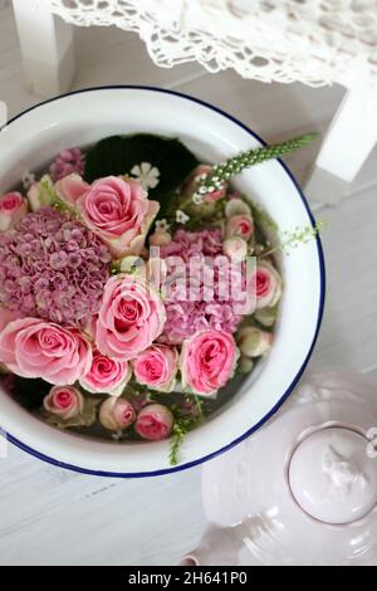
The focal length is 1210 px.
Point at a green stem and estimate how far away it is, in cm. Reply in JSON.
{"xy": [248, 162], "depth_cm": 98.4}
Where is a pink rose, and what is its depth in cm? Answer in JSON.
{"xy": [128, 317], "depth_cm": 92.9}
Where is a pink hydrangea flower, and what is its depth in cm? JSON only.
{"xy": [201, 306], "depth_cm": 96.8}
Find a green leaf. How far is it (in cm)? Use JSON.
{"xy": [138, 154], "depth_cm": 103.7}
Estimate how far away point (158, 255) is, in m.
0.99
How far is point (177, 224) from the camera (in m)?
1.04
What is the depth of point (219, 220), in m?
1.05
